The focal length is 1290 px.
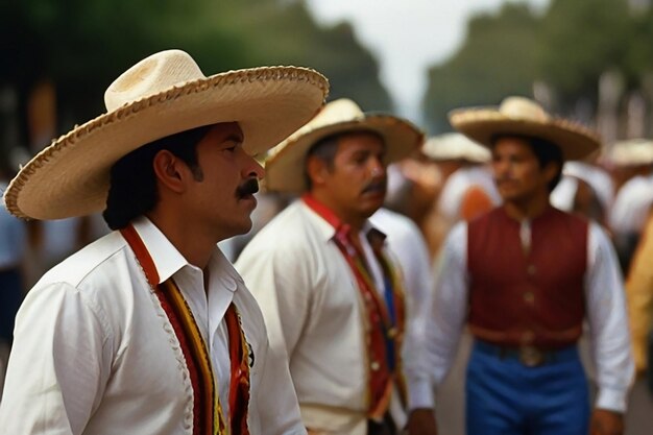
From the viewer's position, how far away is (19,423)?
2.68 meters

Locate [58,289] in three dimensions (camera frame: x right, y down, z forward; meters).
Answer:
(-0.58, 0.15, 2.77)

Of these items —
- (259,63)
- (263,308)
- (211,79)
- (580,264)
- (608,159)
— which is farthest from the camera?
(259,63)

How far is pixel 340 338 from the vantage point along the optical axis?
451 cm

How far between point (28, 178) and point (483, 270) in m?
2.84

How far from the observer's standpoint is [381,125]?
510cm

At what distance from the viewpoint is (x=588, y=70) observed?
72.2 meters

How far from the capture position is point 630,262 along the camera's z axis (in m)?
12.5

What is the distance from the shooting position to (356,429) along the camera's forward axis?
14.9 ft

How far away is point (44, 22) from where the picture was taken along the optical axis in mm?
29953

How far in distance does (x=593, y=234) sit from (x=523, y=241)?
29cm

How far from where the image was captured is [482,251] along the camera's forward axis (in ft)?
18.0

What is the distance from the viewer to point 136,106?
2.87 metres

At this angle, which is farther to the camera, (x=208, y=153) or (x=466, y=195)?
(x=466, y=195)

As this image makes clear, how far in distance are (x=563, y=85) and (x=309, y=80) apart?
257 ft

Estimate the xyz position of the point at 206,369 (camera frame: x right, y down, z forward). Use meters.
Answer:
(-0.27, 0.35, 2.93)

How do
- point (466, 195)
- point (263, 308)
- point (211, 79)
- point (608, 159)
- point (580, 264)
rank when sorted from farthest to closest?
point (608, 159) > point (466, 195) > point (580, 264) > point (263, 308) > point (211, 79)

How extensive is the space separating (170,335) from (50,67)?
3095 cm

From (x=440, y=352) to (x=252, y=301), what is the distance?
242 cm

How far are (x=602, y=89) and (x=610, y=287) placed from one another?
235 feet

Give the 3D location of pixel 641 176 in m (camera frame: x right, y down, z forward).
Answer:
(3.74, -0.48, 15.34)

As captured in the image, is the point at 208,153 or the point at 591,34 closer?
the point at 208,153

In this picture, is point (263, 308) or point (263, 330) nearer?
point (263, 330)
